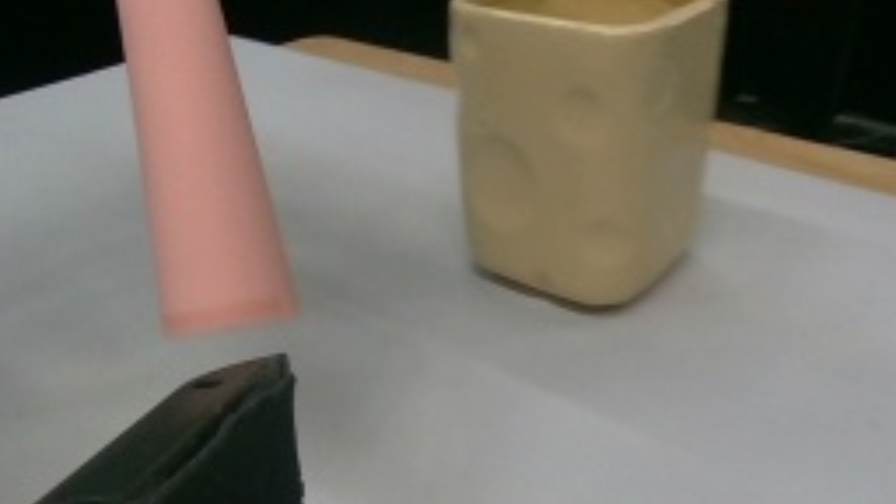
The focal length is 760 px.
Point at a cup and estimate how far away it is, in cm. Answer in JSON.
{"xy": [586, 47], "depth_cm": 24.2}
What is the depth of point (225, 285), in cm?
17.0
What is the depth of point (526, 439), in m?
0.250
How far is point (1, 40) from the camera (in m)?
0.711
